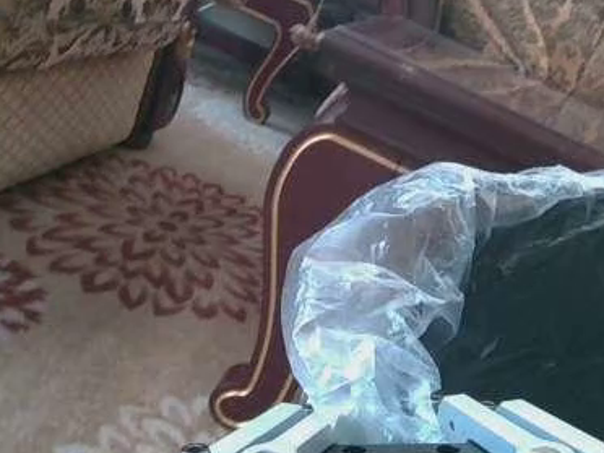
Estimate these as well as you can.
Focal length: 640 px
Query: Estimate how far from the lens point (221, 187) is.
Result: Estimated at 149.0 centimeters.
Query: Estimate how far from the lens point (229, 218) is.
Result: Estimated at 136.9 centimeters.
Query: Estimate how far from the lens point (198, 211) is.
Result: Estimated at 133.7 centimeters.
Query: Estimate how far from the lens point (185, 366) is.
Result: Estimated at 89.8 centimeters.
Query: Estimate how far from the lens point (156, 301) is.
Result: Estimated at 101.1 centimeters.
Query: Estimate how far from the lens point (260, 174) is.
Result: Estimated at 166.3 centimeters.
